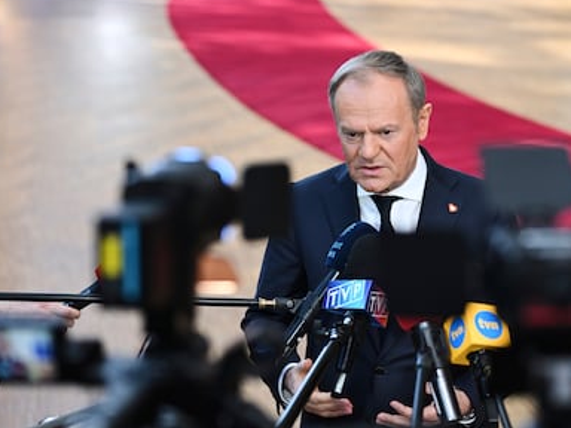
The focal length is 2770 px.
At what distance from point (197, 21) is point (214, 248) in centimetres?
2358

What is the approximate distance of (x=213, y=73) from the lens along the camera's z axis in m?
21.6

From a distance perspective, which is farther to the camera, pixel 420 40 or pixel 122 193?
pixel 420 40

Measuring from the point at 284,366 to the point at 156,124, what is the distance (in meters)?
12.8

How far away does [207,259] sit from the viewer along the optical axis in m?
2.94

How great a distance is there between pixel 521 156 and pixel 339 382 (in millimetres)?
1661

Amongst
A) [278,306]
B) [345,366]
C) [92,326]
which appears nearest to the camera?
[345,366]

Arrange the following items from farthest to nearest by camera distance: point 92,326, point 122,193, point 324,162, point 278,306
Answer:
point 324,162, point 92,326, point 278,306, point 122,193

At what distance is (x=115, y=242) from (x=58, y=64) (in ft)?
65.3

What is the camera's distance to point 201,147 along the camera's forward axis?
16612mm

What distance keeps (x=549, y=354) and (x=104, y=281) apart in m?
0.40

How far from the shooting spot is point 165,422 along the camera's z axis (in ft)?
8.26

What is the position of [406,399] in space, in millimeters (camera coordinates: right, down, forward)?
(236, 361, 5402)

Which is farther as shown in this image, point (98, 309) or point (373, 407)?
point (98, 309)

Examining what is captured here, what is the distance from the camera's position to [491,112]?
1858 centimetres

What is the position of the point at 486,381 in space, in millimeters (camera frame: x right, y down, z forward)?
(334, 277, 4589)

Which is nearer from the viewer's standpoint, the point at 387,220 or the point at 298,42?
the point at 387,220

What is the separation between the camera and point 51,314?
509cm

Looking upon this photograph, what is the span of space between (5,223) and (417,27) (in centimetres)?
1218

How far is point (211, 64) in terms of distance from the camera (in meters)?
22.3

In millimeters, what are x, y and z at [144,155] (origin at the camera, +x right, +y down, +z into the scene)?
(-825, -345, 16265)

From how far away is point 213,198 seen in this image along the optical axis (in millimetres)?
2645

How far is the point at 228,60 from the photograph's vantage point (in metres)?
22.6
